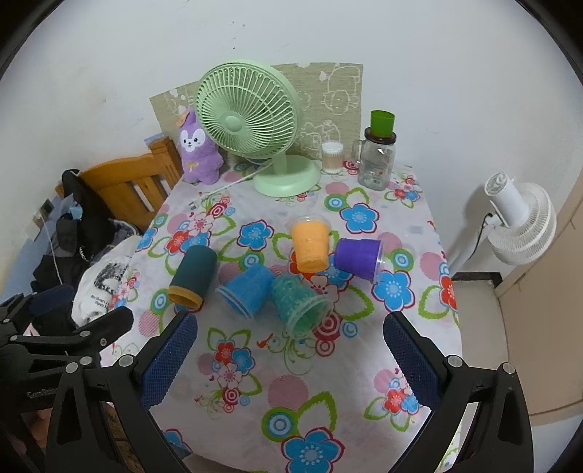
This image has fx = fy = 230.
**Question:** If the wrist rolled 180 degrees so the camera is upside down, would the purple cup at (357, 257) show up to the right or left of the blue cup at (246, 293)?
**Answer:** left

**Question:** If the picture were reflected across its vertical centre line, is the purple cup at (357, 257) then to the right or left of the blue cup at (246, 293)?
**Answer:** left

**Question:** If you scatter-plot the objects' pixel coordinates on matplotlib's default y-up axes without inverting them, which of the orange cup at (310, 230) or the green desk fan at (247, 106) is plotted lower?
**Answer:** the green desk fan

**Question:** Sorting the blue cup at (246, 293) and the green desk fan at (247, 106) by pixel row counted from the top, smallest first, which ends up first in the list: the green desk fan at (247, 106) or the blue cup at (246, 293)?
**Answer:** the green desk fan

